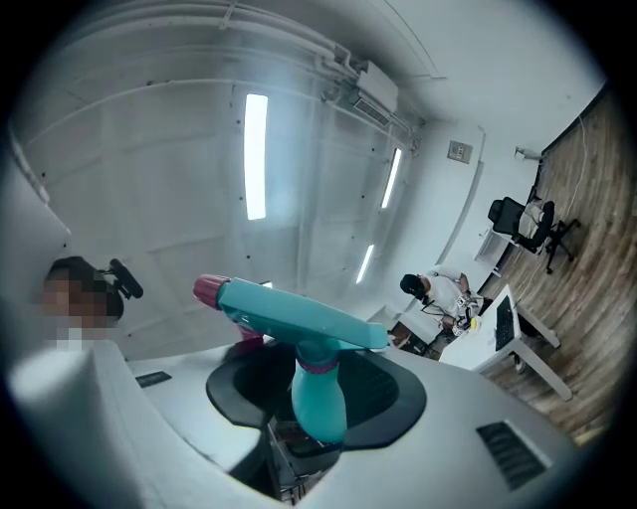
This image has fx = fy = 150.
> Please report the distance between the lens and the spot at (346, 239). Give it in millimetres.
4063
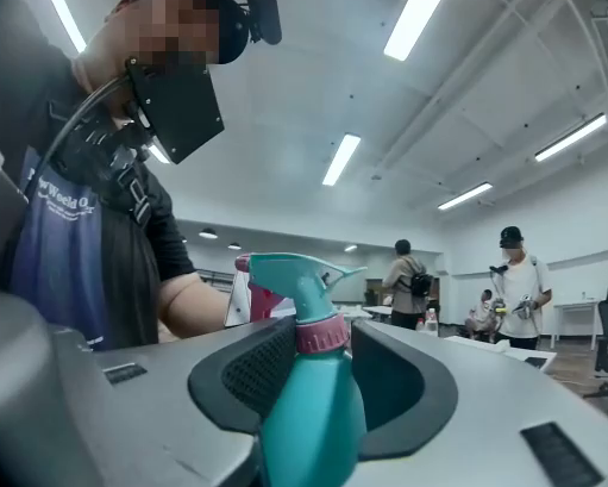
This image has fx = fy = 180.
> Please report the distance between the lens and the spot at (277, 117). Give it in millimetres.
2872
